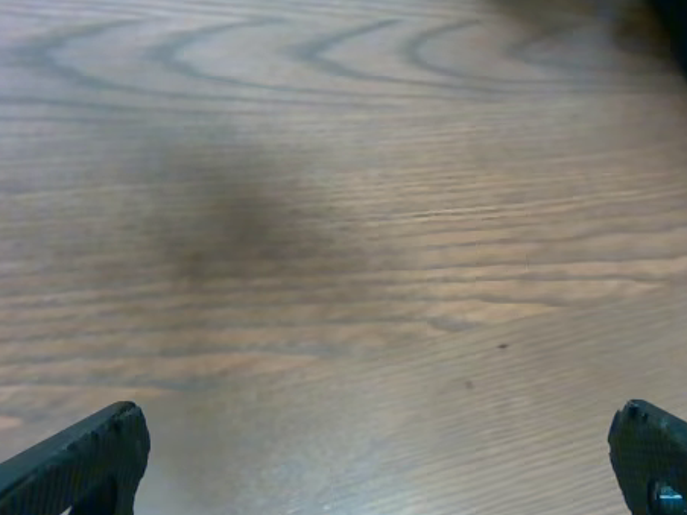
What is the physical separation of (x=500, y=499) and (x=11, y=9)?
47.9cm

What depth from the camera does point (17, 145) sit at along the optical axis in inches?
13.20

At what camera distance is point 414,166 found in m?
0.383

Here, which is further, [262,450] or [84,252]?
[84,252]

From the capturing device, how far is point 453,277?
352mm

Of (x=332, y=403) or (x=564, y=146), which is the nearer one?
(x=332, y=403)

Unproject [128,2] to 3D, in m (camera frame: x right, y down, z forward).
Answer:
(-0.168, -0.201, 0.396)

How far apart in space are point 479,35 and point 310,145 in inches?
8.37

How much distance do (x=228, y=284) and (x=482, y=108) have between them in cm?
26.1

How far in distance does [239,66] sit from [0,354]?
0.253 meters

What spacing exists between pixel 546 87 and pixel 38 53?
413 millimetres

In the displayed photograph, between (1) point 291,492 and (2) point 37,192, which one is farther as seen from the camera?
(2) point 37,192

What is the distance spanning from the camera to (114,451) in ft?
0.288

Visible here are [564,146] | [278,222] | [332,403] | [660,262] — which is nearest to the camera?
[332,403]

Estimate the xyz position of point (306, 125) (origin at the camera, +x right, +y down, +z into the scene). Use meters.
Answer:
(-0.028, -0.101, 0.381)

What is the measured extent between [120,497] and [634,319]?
0.380 meters

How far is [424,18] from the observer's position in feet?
1.475

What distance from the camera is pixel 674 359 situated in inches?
14.03

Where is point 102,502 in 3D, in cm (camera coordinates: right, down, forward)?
(-4.1, 4.1, 8.7)

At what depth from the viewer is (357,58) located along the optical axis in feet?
1.365

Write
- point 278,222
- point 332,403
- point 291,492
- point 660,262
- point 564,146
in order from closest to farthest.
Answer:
point 291,492 < point 332,403 < point 278,222 < point 660,262 < point 564,146

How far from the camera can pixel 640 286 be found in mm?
376

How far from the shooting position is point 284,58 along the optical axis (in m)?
0.402
